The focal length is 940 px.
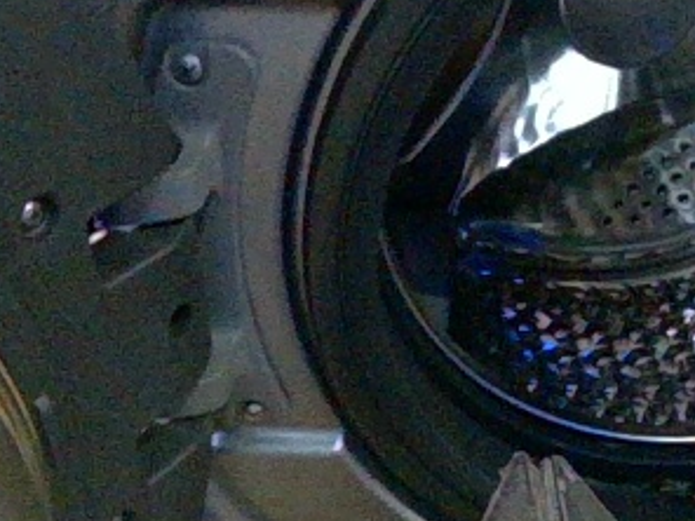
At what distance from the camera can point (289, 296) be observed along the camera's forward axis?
35.4cm

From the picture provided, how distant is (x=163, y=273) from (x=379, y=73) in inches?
3.66

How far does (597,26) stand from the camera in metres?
0.719

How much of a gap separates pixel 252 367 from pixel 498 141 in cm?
47.2

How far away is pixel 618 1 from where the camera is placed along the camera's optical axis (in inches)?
27.86

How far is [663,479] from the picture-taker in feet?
1.522

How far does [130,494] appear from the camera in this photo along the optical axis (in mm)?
307

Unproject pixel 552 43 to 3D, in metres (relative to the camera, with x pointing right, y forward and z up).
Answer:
(0.163, 0.741, 0.172)

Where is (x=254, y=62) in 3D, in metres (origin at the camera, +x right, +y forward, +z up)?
(-0.028, 0.301, 0.062)

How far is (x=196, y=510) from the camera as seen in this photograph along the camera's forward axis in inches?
14.17

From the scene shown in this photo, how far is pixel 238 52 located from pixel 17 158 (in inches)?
3.48

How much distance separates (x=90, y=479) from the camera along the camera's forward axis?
28.5cm

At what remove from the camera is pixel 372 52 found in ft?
0.984

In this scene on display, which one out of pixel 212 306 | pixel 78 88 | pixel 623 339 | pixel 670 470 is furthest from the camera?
pixel 623 339

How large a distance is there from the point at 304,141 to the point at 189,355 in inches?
3.20

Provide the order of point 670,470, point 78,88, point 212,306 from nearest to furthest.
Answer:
point 78,88
point 212,306
point 670,470

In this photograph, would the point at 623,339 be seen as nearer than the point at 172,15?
No

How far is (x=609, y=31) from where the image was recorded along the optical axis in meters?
0.721

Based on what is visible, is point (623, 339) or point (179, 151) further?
point (623, 339)

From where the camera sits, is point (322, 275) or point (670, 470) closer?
point (322, 275)

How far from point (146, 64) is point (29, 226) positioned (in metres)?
0.082

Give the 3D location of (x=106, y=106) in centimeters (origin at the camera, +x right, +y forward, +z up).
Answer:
(-6.4, 26.1, 4.1)

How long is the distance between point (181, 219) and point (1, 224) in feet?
0.261
